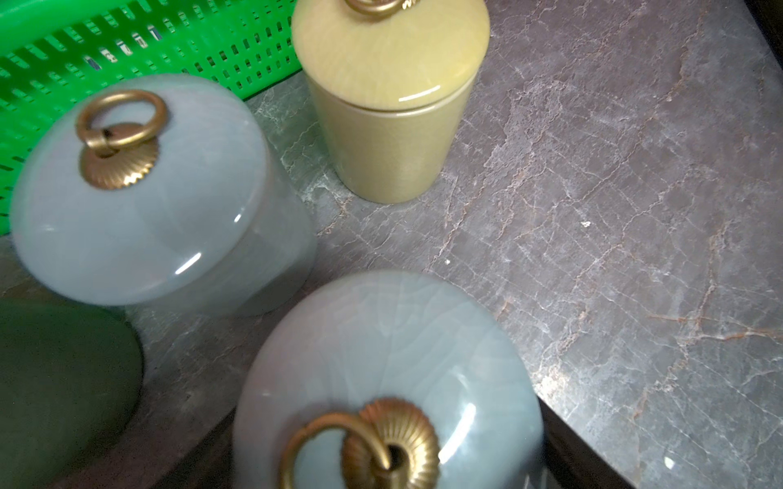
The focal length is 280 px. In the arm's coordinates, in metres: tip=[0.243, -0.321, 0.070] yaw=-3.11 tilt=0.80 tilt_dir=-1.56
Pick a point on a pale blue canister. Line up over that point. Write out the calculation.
Pale blue canister: pixel (381, 359)
Going straight down, the gripper lands at: (388, 397)
Error right in the image ≈ -0.003 m
Error up in the image ≈ 0.014 m
Image right, in the arm's axes = (cos(yaw), sin(yaw)) = (cos(-3.11), sin(-3.11)) = (-1.000, -0.032)
Image up, in the arm's axes = (-sin(yaw), cos(yaw)) = (0.032, -1.000)
Move = error right × image right + error up × image up = -0.003 × (-1.000, -0.032) + 0.014 × (0.032, -1.000) = (0.003, -0.014) m
Goal = tip + move = (0.243, -0.321) + (0.003, -0.014) = (0.246, -0.335) m
Distance to move = √(0.003² + (-0.014)²) = 0.014 m
Lined up to begin with (within 0.02 m)? 0.014 < 0.02, so yes
